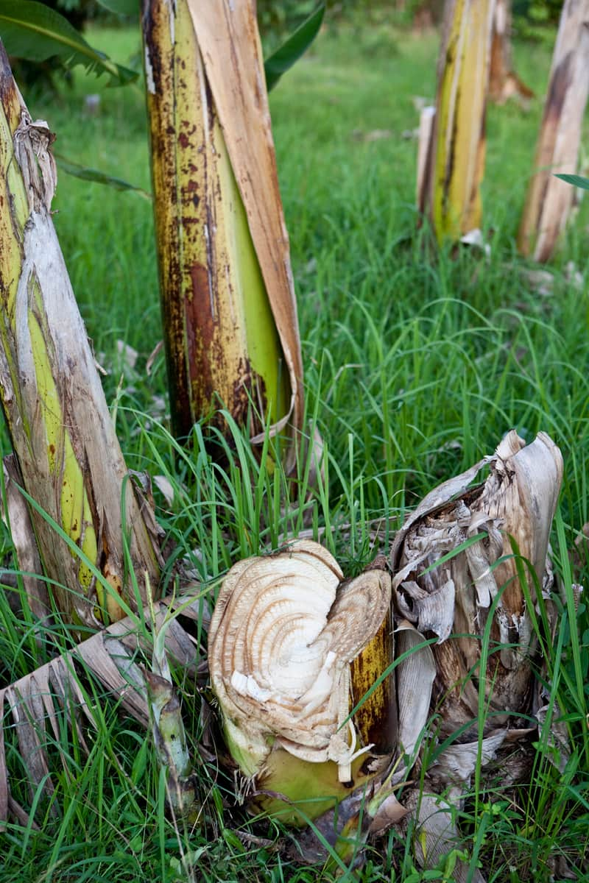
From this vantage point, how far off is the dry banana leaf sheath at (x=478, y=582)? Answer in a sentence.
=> Looking through the camera, the dry banana leaf sheath at (x=478, y=582) is about 124 cm away.
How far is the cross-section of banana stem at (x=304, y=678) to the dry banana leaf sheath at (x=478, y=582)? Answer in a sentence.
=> From the cross-section of banana stem at (x=304, y=678) to the dry banana leaf sheath at (x=478, y=582) it is 21 cm.
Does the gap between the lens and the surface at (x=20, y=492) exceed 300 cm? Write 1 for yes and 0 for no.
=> 0
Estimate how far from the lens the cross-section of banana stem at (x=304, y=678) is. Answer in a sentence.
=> The camera depth at the cross-section of banana stem at (x=304, y=678) is 121 cm.
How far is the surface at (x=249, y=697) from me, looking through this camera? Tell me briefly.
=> The depth of the surface at (x=249, y=697) is 118 cm.
